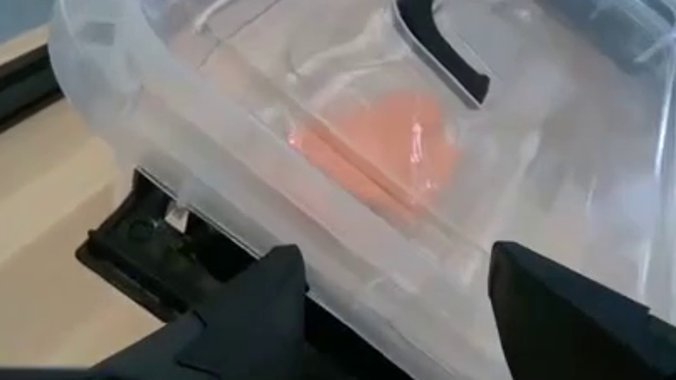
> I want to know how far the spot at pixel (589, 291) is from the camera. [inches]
3.2 inches
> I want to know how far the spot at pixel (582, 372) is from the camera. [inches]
2.8 inches
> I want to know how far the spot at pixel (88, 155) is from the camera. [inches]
10.8 inches
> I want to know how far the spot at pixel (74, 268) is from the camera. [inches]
9.6 inches
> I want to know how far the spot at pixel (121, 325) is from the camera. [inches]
9.4 inches
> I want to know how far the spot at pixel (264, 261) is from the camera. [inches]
3.7 inches
